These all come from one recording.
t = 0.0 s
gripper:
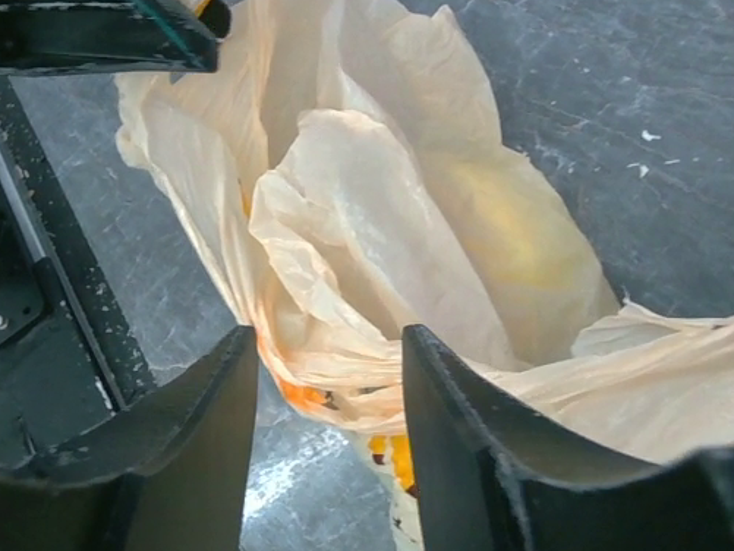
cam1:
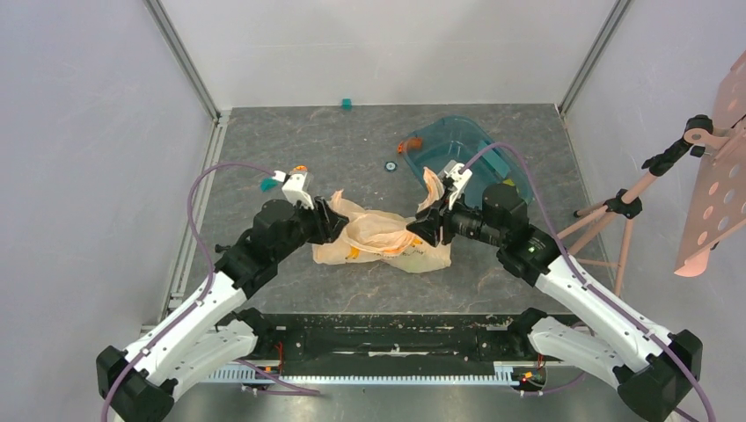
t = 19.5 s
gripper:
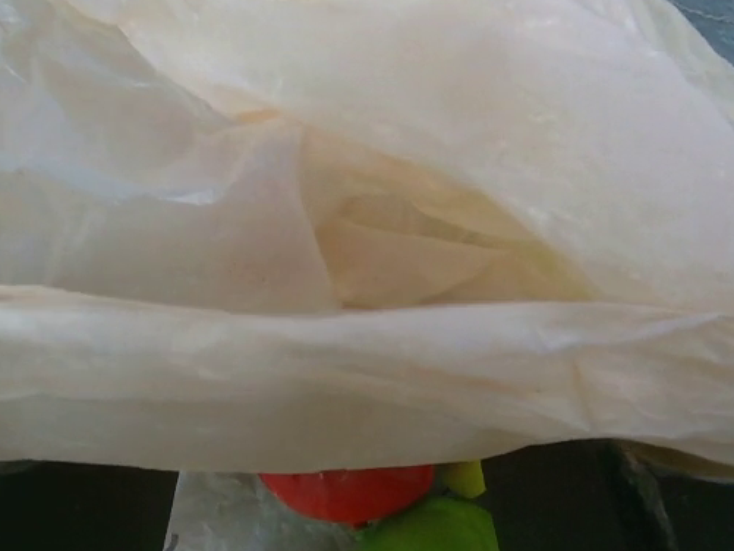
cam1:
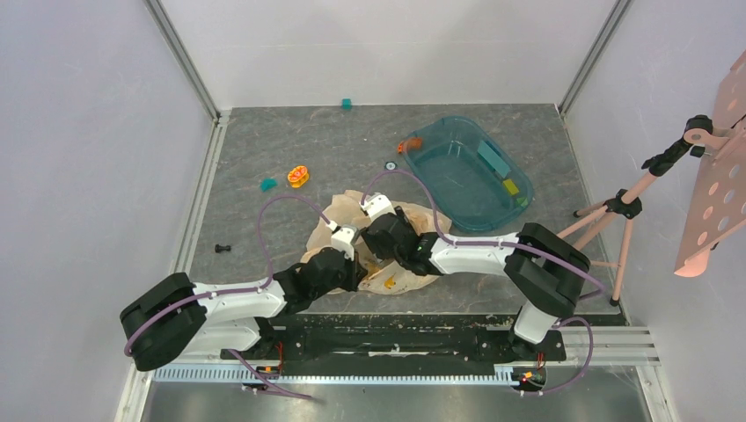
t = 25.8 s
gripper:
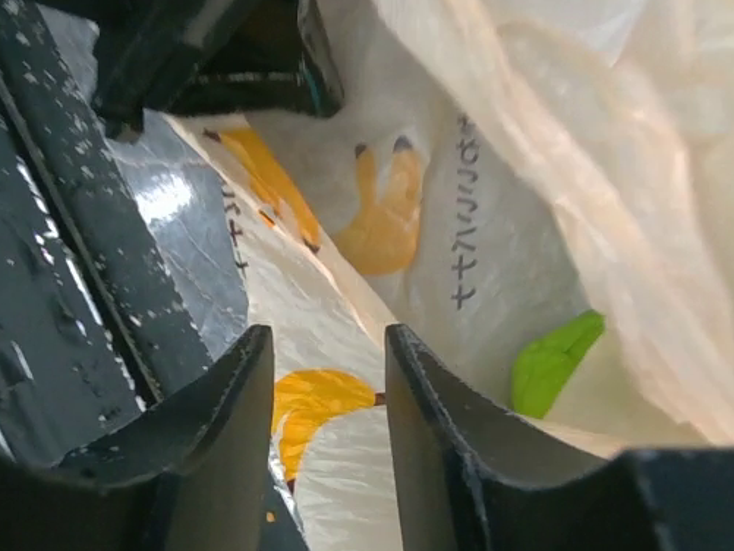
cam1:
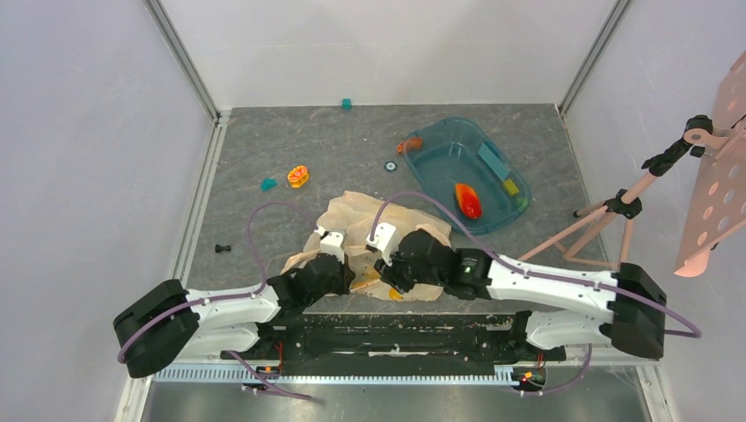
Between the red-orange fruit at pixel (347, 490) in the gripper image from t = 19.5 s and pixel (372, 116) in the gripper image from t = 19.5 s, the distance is 3.4 inches.
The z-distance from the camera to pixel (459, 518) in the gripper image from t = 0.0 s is 3.1 inches.
